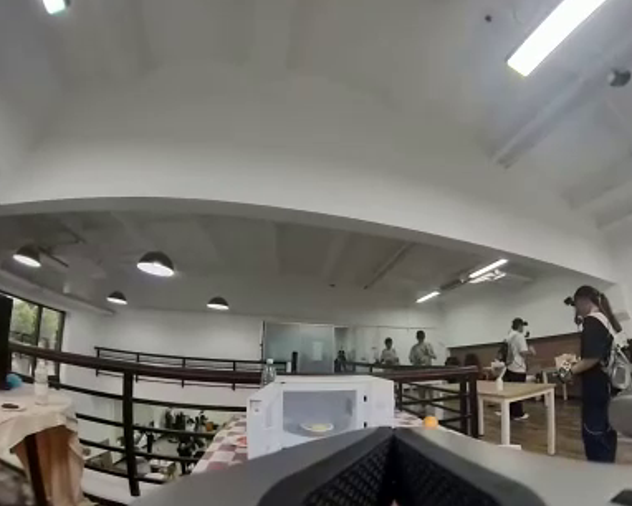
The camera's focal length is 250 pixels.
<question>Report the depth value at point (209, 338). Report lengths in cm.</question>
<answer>477.5</answer>
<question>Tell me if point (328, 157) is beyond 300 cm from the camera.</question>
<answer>no</answer>
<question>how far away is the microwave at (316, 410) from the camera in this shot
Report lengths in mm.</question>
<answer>953</answer>
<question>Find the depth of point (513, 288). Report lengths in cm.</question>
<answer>442.4</answer>
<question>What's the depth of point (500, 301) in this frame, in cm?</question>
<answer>449.0</answer>
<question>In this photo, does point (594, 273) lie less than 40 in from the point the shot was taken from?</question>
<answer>no</answer>
